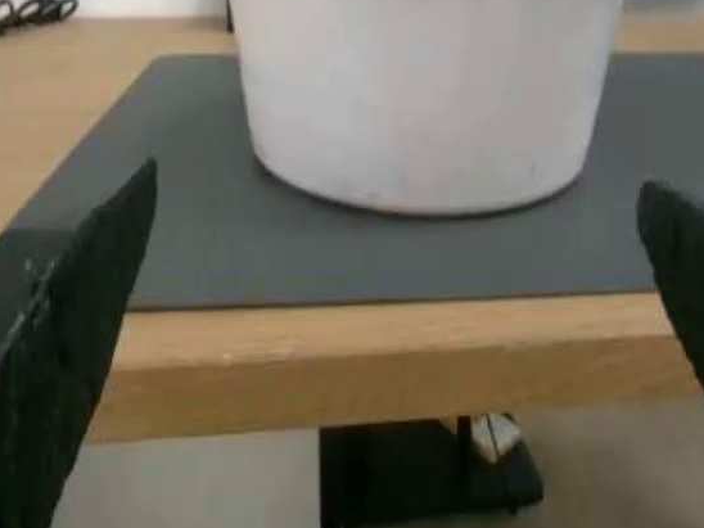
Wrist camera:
- 3D distance between the spot at pixel column 114, row 125 and the bowl at column 429, row 62 (cm): 25.0
- real distance the spot at pixel column 317, row 344 to the spot at pixel column 464, row 12 (cm): 11.9
- camera range to the spot at pixel column 317, row 344 (cm): 23.2
- the bowl at column 429, row 62 distance from lens (cm): 26.4
- camera-to-spot at pixel column 114, row 125 distance (cm): 42.1
- the spot at pixel column 347, row 483 camera depth (cm): 126.7
- the spot at pixel column 239, row 509 camera range (cm): 107.3
